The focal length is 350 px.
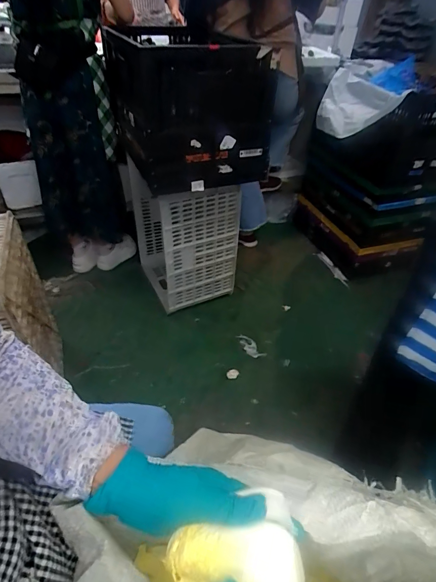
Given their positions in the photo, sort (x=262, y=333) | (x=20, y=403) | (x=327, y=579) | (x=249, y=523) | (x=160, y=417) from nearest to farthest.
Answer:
(x=249, y=523) < (x=20, y=403) < (x=327, y=579) < (x=160, y=417) < (x=262, y=333)

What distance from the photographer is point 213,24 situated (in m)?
1.62

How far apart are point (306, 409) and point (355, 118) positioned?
4.611ft

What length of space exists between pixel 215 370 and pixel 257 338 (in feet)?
0.86

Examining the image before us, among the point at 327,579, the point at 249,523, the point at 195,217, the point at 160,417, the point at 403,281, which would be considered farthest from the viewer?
the point at 403,281

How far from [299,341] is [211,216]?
653 millimetres

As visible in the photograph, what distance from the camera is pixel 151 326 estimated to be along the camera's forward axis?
5.164 ft

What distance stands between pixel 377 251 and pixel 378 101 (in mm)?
751

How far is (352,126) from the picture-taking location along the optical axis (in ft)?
5.68

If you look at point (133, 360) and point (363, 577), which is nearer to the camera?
point (363, 577)

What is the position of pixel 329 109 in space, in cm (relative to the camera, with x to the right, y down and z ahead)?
(65.1, -106.3, 202.5)

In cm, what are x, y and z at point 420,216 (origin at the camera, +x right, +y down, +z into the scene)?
(109.8, -40.3, 187.7)

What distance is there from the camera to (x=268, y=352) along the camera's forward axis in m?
1.49

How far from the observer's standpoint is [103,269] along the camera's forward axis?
1949mm

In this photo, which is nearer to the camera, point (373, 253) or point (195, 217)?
point (195, 217)

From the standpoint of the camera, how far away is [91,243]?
6.101ft

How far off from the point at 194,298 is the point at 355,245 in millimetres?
996

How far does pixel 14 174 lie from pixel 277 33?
4.972 ft

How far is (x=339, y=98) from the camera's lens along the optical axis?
1941 mm

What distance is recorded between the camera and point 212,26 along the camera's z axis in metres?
1.63

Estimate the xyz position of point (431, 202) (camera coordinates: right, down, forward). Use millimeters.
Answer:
(1129, -467, 1829)

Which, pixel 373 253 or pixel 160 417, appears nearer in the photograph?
pixel 160 417

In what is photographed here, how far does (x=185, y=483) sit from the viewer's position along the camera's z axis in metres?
0.31
